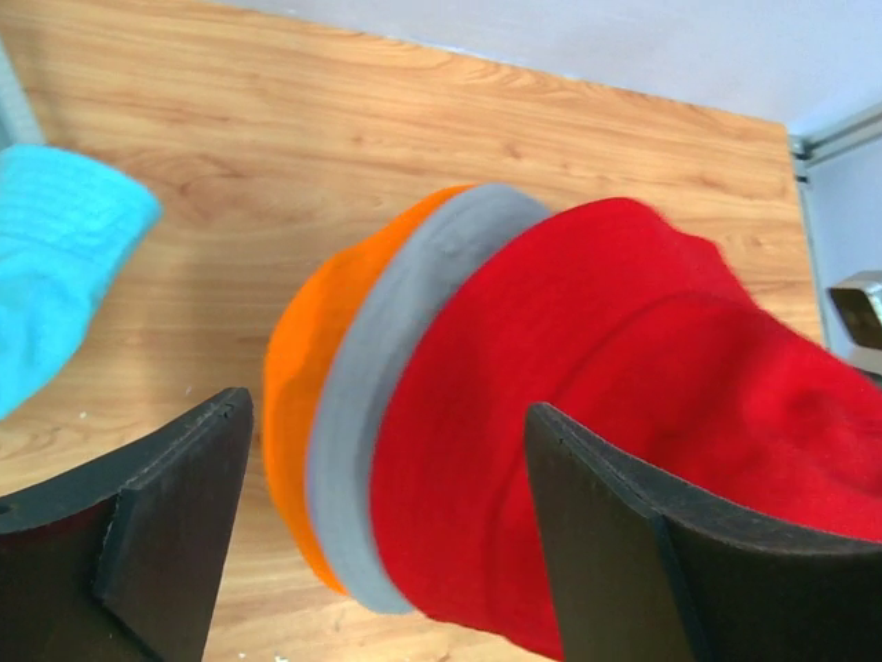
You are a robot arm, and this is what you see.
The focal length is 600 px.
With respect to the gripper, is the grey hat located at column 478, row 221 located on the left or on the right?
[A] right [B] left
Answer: [A] right
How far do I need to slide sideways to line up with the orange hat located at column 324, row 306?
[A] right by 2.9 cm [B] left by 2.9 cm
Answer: [B] left by 2.9 cm
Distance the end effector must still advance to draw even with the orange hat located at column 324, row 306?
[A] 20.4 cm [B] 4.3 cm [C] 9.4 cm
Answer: [C] 9.4 cm
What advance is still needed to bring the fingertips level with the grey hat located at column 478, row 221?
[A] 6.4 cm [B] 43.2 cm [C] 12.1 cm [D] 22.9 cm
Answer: [C] 12.1 cm
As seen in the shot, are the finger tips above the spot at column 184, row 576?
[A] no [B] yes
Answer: [B] yes
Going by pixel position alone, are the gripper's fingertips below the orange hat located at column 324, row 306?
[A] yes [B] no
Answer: [A] yes
